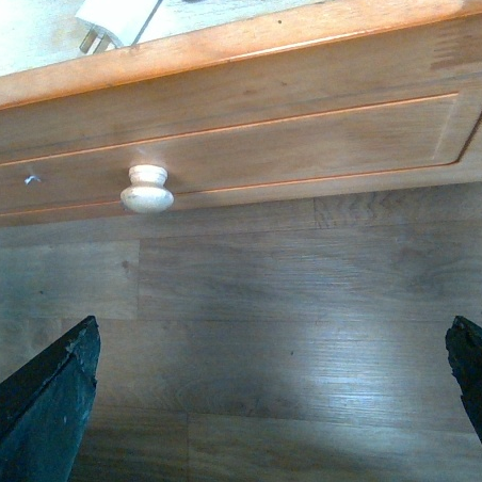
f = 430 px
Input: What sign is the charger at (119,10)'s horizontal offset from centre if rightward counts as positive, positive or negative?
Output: Negative.
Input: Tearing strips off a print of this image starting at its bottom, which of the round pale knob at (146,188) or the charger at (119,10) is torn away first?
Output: The round pale knob.
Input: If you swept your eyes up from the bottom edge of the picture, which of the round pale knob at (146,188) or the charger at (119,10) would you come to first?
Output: The round pale knob.
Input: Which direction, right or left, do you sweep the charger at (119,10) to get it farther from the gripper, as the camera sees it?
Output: Left.
